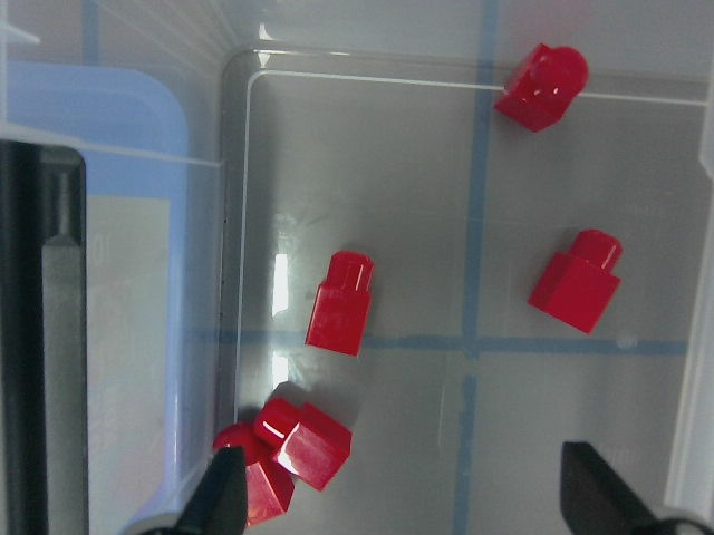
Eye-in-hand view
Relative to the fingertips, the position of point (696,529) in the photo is lower.
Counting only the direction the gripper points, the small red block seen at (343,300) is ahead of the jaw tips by 0.14 m.
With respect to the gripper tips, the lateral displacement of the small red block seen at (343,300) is 0.02 m to the left.
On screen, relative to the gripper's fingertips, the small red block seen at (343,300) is higher.
